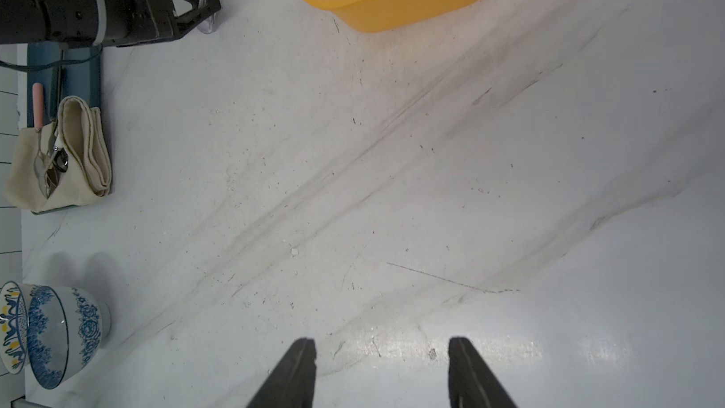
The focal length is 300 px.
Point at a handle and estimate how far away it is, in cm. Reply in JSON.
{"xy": [35, 86], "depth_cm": 53.5}
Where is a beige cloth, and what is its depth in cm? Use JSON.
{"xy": [86, 181], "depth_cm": 41.0}
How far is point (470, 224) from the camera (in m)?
0.22
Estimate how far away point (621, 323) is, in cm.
17.8
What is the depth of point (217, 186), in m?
0.33
